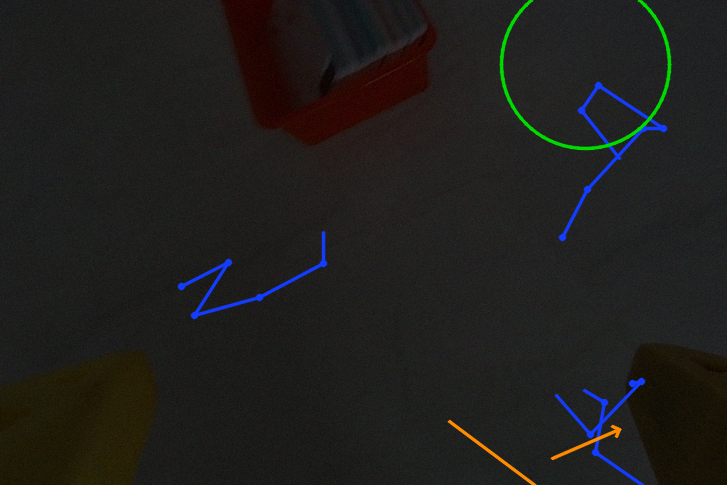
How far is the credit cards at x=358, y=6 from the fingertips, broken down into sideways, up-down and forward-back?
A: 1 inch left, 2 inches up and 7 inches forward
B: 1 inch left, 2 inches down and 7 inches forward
A
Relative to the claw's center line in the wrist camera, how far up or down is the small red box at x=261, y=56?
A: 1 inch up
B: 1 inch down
A
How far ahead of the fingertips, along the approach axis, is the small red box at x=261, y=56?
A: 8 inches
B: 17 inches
A
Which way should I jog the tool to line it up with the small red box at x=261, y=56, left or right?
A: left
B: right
A
